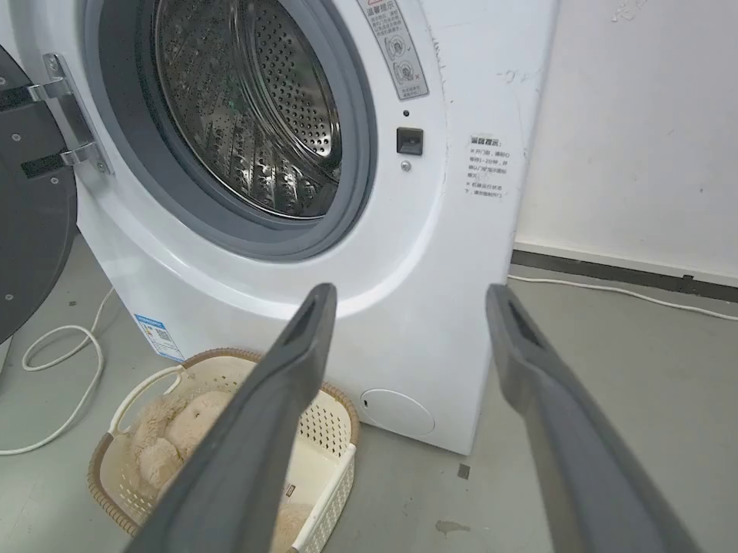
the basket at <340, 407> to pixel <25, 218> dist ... 43.3 cm.
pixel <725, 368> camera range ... 63.9 cm.
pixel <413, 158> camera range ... 32.0 cm.
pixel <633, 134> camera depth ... 66.2 cm.
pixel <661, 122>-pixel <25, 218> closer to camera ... Pixel <25, 218>.
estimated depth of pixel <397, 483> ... 55.8 cm.
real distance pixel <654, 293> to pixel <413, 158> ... 78.5 cm.
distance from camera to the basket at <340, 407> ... 50.5 cm.
